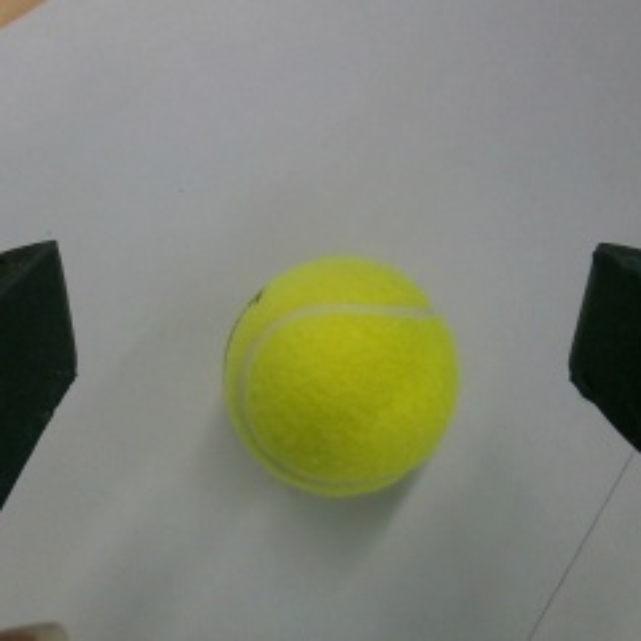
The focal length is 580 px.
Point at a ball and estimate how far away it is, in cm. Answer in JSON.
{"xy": [340, 372], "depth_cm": 13.7}
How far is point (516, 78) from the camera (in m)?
0.268
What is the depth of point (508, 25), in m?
0.282
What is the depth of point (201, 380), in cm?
19.7
